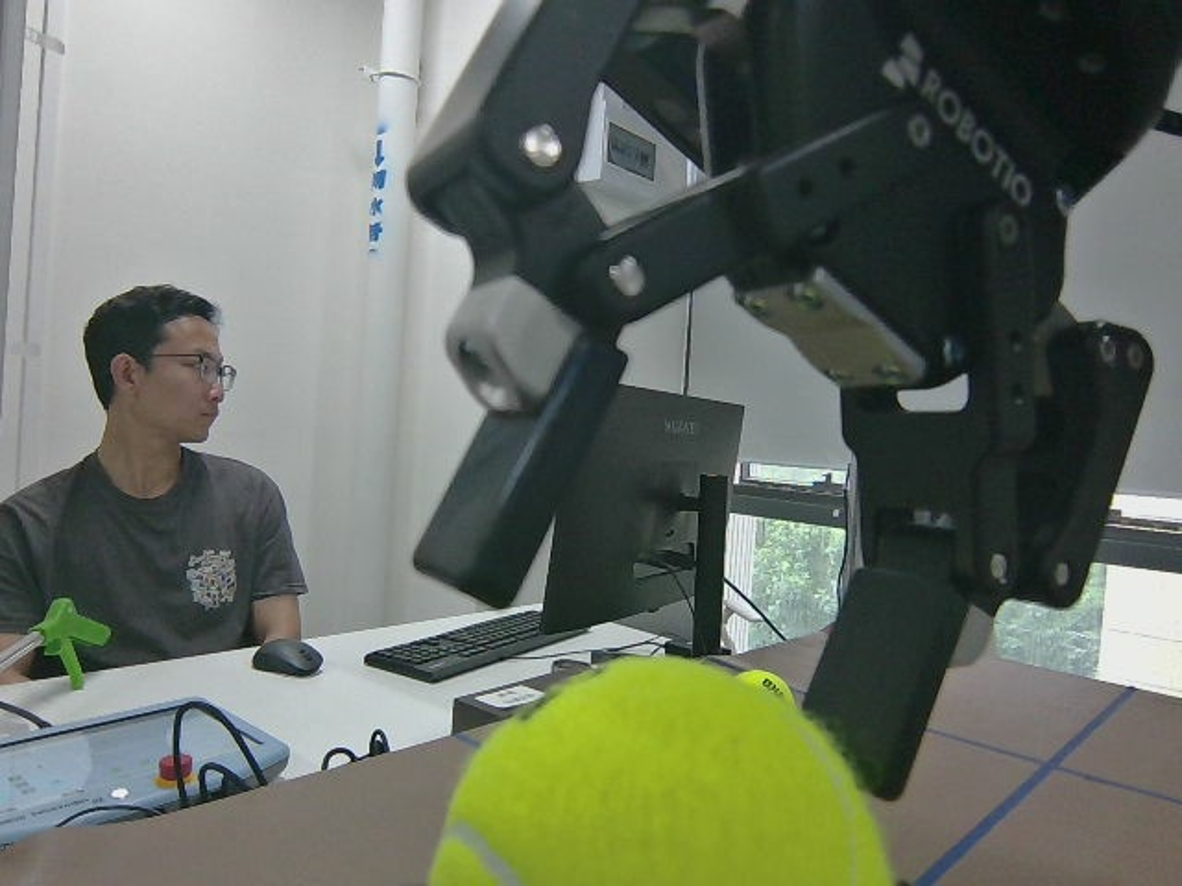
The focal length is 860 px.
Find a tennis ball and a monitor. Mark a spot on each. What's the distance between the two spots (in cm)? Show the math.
Tennis ball: pixel (658, 774), depth ~ 11.4 cm
Monitor: pixel (638, 545), depth ~ 119.0 cm
Offset across the image ~ 10.9 cm
Depth offset = 119.0 - 11.4 = 107.6 cm
Distance = sqrt(offset across the image**2 + depth offset**2) = sqrt(10.9**2 + 107.6**2) = 108.2 cm
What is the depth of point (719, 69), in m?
0.133
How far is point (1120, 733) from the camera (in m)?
0.919
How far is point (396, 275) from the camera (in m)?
2.538
